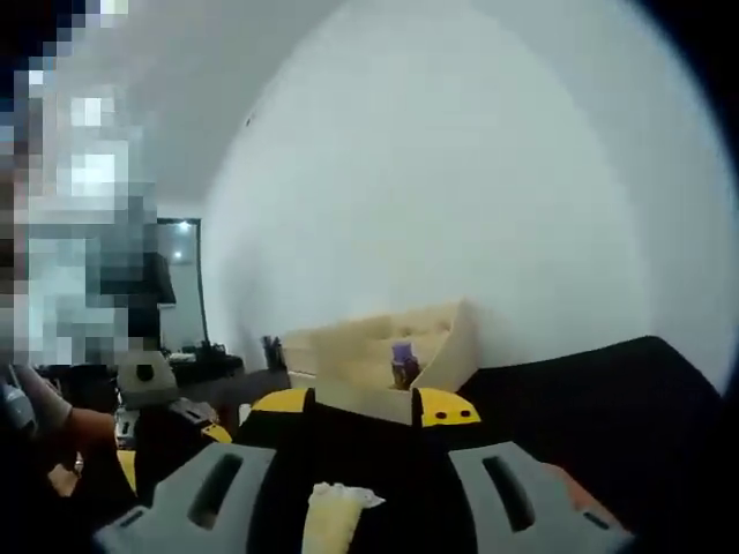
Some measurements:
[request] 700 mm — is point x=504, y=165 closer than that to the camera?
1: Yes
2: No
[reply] 1
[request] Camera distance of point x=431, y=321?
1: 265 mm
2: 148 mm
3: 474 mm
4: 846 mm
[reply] 3
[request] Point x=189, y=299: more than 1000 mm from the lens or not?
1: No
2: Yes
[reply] 2
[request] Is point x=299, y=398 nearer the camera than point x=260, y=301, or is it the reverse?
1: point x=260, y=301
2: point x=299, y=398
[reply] 2
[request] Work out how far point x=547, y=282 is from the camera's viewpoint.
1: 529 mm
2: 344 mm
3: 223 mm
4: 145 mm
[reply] 2
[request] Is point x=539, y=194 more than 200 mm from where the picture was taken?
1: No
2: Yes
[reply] 2
